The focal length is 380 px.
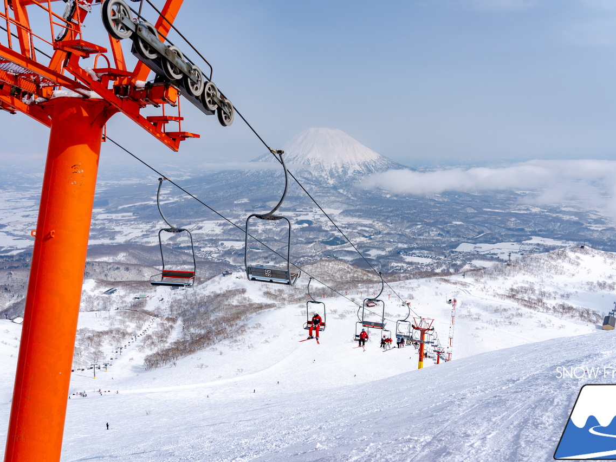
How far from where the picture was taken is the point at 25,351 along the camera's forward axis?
3501mm

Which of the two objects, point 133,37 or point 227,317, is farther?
point 227,317

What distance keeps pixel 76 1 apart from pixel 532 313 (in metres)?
41.5

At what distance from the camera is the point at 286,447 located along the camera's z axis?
6.06 meters

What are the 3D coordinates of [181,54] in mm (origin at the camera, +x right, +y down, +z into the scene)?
(-1165, -1629, 3488)

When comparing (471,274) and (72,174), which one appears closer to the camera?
(72,174)

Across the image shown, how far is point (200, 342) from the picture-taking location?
3206cm

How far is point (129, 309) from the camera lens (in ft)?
164

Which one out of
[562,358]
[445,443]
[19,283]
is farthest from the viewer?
[19,283]

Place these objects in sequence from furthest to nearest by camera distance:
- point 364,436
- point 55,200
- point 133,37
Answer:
point 364,436, point 55,200, point 133,37

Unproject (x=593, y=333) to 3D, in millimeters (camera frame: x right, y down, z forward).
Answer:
(9386, 3386, 12337)

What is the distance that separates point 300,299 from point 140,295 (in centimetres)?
2805

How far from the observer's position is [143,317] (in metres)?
43.7

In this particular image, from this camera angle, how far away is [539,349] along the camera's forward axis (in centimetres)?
1089

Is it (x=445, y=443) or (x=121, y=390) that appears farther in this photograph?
(x=121, y=390)

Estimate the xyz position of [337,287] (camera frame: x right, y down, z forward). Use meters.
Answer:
(4.20, 7.94, 53.10)

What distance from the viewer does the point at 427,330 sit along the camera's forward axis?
1871 cm

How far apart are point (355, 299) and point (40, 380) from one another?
4090cm

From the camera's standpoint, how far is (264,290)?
51.5 m

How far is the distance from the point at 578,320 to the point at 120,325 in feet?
150

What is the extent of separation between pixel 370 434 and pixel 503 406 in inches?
75.8

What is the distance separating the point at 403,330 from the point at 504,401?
2589 centimetres

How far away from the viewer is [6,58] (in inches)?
113
